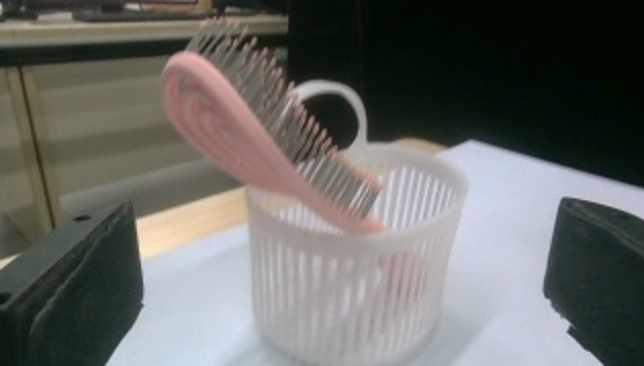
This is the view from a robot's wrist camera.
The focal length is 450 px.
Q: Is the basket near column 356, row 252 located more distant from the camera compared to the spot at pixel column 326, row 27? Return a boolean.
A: false
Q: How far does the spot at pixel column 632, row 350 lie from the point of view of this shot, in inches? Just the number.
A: 2.9
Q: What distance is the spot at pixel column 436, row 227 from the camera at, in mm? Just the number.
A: 221
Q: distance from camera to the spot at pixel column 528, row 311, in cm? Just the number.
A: 30.5
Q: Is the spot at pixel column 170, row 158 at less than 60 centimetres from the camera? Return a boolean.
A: false
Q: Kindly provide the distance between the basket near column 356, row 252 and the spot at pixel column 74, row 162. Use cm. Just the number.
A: 136.1
